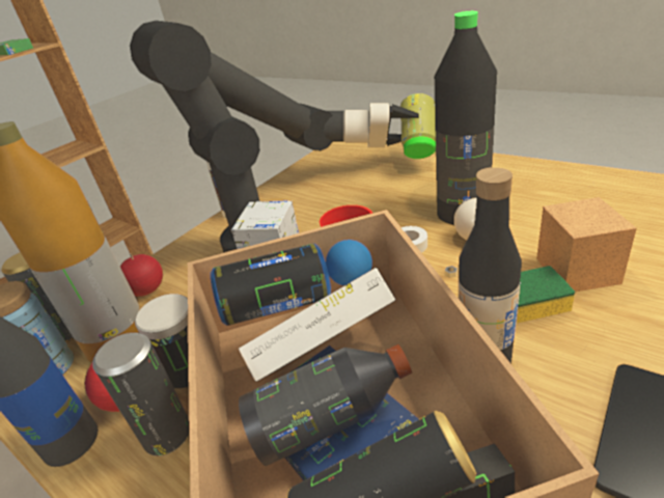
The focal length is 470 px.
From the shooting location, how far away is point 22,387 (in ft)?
1.44

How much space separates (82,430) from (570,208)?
0.64 meters

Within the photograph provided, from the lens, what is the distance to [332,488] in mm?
330

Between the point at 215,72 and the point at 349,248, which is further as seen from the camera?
the point at 215,72

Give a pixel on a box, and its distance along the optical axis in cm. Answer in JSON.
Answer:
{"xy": [585, 243], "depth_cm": 56.3}

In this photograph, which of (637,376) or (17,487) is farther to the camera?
(17,487)

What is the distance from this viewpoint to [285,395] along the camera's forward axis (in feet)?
1.37

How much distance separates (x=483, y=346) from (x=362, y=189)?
564mm

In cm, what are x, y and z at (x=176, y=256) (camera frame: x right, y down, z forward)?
(-27.1, 1.4, 81.8)

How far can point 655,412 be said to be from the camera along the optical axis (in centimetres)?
44.6

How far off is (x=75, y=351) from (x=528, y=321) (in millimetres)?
606

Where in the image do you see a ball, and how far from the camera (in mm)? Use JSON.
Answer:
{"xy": [348, 261], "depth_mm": 541}

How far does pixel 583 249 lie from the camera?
56.8 cm

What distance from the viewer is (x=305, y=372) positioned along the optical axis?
43.0 cm

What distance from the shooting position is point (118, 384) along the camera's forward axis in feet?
1.40

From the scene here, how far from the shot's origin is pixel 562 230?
0.58 metres

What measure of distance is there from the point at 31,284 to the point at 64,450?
0.754 feet

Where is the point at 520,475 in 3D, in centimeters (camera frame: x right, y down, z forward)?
(16.3, 19.6, 40.5)

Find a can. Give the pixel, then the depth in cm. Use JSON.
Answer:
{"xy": [270, 283], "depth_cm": 48.9}

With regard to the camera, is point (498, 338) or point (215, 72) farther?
point (215, 72)
